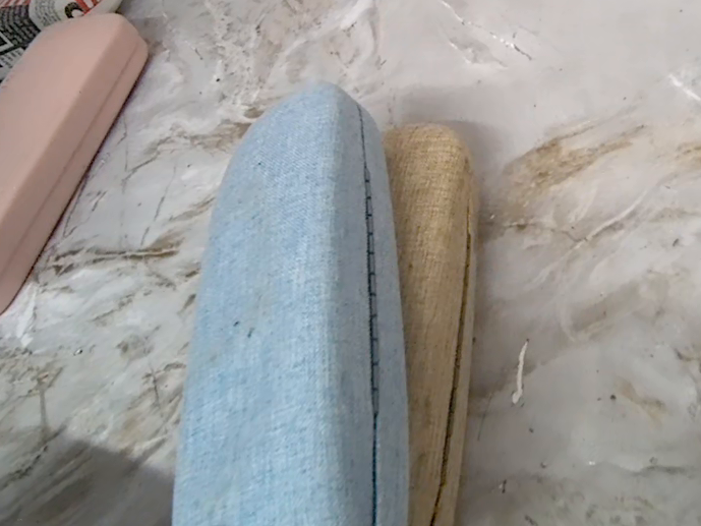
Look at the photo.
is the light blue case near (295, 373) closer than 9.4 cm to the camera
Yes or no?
No.

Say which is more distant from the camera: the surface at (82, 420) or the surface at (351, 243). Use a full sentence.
Between the surface at (82, 420) and the surface at (351, 243), the more distant from the lens is the surface at (82, 420).

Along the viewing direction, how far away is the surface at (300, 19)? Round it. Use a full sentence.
In camera coordinates, the surface at (300, 19) has a depth of 37 cm.

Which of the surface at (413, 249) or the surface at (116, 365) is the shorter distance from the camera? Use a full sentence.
Of the surface at (413, 249) and the surface at (116, 365), the lower depth value goes to the surface at (413, 249).

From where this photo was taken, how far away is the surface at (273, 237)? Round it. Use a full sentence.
The distance from the camera to the surface at (273, 237) is 20 cm.

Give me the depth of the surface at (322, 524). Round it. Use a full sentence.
The depth of the surface at (322, 524) is 16 cm.

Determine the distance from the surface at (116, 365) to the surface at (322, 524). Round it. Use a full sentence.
The distance from the surface at (116, 365) to the surface at (322, 524) is 18 cm.

